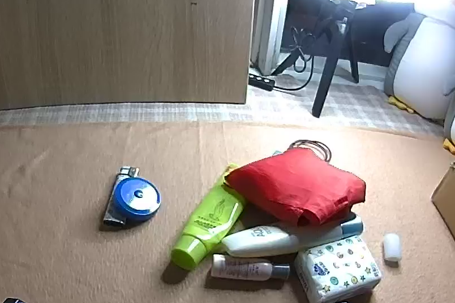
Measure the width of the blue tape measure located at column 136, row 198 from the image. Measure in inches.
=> It's about 2.0 in across.
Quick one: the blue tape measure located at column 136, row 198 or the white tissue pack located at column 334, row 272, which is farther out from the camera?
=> It's the blue tape measure.
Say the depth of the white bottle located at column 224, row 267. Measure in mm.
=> Looks like 302 mm.
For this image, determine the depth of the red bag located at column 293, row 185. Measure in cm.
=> The depth is 32.5 cm.
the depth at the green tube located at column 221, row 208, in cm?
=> Looks like 35.5 cm.
